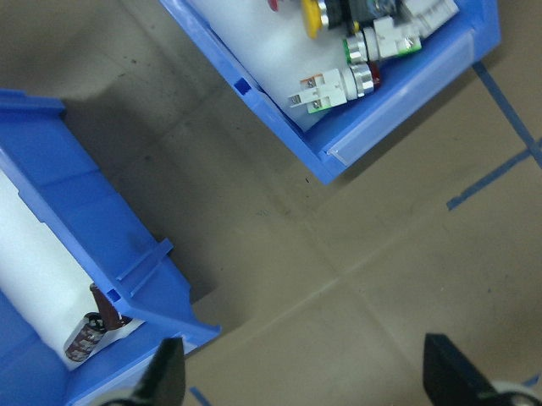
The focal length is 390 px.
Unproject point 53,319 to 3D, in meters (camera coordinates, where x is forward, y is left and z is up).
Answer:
(0.442, 0.250, -0.132)

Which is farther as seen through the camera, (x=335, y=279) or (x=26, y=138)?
(x=335, y=279)

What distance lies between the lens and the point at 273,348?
45.3cm

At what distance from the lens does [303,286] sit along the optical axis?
43.4 centimetres

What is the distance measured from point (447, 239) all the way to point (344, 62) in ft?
0.70

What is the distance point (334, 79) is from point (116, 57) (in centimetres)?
22.4

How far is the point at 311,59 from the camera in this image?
37.2 centimetres

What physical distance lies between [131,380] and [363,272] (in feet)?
0.85

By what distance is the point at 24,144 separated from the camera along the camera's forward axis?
0.32m

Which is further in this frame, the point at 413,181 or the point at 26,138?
the point at 413,181

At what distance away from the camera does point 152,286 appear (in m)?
0.36

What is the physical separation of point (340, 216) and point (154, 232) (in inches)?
7.99

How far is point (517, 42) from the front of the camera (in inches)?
14.53

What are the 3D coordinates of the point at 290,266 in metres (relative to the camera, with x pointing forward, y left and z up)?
(0.430, -0.017, -0.071)

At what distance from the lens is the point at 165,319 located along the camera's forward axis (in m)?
0.33

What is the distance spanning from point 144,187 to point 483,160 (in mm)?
352

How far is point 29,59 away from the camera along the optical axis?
40.7cm

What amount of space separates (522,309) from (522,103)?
21.9 centimetres

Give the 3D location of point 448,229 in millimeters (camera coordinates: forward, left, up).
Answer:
(410, -182, -29)

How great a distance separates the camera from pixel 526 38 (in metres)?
0.37
